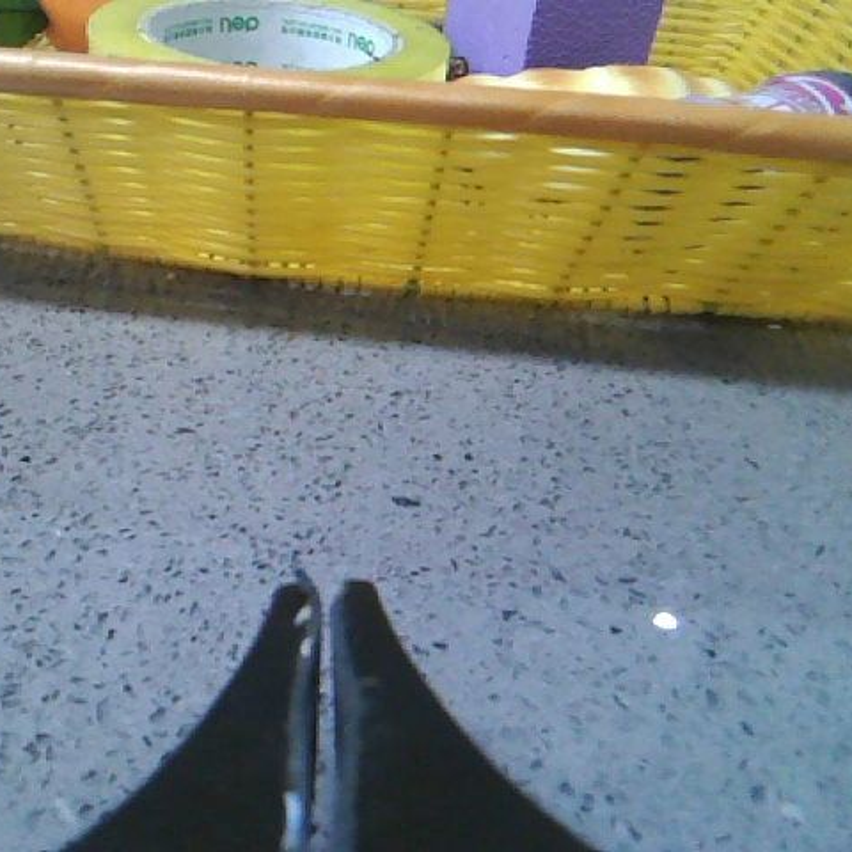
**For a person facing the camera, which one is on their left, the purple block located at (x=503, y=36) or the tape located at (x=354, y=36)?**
the purple block

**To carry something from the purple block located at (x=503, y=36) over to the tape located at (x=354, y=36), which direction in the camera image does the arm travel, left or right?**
left

